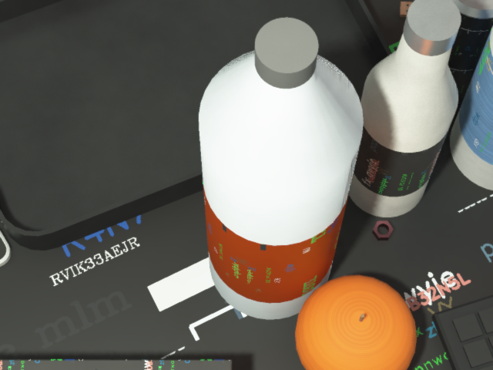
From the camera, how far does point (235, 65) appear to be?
0.59m

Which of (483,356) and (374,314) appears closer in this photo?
(374,314)

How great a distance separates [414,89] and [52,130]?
30.5 cm

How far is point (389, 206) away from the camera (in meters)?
0.81

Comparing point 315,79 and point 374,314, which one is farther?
point 374,314

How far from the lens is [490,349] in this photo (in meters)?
0.78

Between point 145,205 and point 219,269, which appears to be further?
point 145,205

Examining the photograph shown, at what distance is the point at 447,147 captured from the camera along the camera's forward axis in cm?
85.8

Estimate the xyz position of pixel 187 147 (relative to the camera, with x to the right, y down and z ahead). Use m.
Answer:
(-0.044, -0.028, 0.853)

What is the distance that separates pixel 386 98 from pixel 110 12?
0.955ft

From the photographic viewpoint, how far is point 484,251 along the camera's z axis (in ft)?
2.71

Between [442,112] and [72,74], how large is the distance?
0.31 metres

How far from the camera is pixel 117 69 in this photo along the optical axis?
2.881 ft

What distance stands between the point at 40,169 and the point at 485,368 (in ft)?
1.15

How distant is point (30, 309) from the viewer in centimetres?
80.7

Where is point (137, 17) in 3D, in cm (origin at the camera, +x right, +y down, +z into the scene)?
(-8.6, -13.2, 89.6)

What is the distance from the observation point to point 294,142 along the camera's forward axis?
1.870 feet

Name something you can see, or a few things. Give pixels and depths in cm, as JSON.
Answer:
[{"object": "bottle", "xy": [276, 169], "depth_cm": 58.0}]
